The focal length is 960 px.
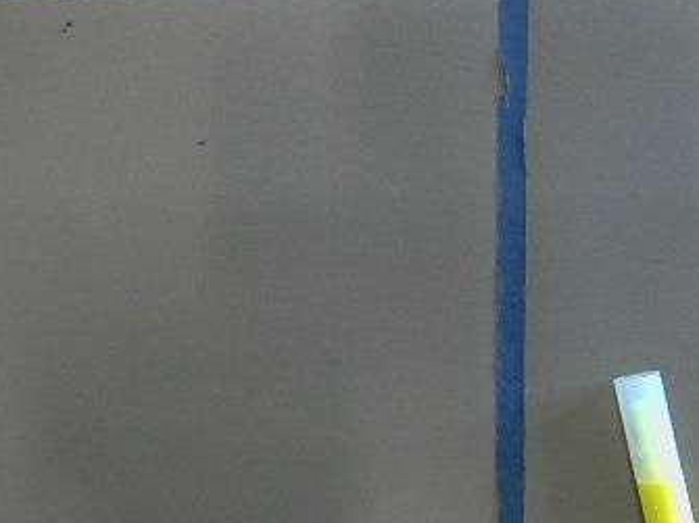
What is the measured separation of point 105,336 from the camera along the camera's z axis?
1.147 feet

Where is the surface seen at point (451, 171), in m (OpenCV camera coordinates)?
(0.036, -0.031, 0.341)

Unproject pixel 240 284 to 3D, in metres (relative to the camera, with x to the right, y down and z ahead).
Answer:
(-0.039, 0.008, 0.346)

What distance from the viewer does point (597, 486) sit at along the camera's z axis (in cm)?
33.1

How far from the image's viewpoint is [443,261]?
1.114 ft

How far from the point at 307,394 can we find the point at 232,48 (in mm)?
126

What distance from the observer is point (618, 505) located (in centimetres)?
33.0

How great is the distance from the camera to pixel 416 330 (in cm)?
33.9

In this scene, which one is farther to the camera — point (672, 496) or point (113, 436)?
point (113, 436)

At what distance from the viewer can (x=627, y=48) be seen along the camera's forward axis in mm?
337

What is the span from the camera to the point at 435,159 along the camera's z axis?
1.120 ft

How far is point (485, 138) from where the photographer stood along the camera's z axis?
0.340m

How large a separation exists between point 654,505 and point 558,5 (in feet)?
0.576

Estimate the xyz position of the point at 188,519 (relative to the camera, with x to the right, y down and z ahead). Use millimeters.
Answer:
(-58, 93, 344)

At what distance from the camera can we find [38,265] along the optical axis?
35.3cm

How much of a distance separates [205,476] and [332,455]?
0.047 meters

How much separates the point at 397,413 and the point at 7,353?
0.473ft

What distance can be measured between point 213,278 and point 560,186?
0.415 ft

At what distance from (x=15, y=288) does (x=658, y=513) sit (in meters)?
0.241

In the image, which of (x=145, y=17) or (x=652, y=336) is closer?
(x=652, y=336)
